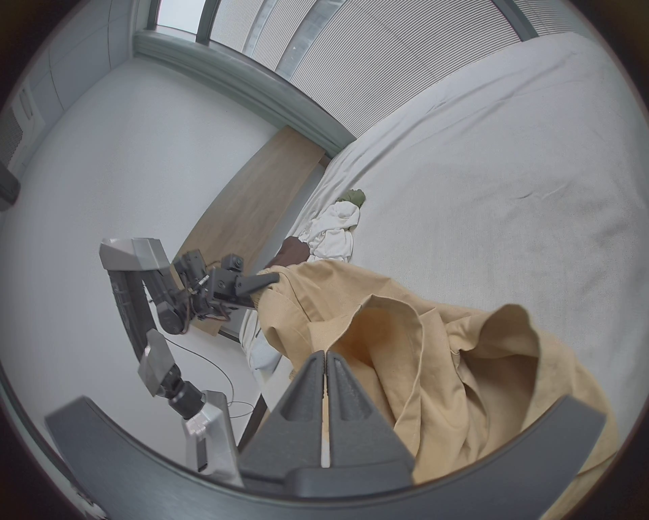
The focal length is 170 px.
(1) What's the camera's distance to pixel (467, 279)?
1) 6.6 inches
2) 12.8 inches
Solution: 1
(2) How much distance separates the camera from pixel (403, 155)?
1) 16.6 inches
2) 35.5 inches
Solution: 1
(3) Work out how far pixel (320, 212) is from the camera's viewpoint.
1) 62.0 inches
2) 30.5 inches
Solution: 2
(4) what depth is pixel (225, 220) at
1) 67.3 inches
2) 242.9 inches
3) 127.9 inches
4) 35.5 inches
Solution: 4
(5) I'm checking: pixel (254, 253) further than 80 inches from the camera?
1) Yes
2) No
Solution: 2
